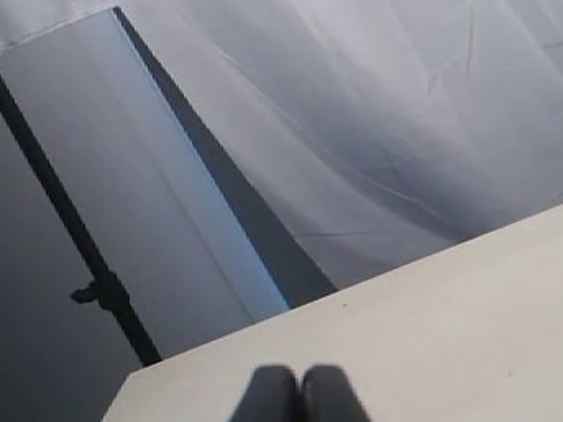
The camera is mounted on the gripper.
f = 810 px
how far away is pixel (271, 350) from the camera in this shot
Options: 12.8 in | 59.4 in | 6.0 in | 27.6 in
27.6 in
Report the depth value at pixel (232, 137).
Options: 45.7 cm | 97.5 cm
97.5 cm
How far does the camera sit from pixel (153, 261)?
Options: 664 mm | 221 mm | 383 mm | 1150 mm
1150 mm
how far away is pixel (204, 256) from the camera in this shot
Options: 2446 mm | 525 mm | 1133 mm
1133 mm
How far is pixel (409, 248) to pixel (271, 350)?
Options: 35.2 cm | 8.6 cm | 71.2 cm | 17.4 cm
35.2 cm
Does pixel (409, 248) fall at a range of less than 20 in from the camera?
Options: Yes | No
No
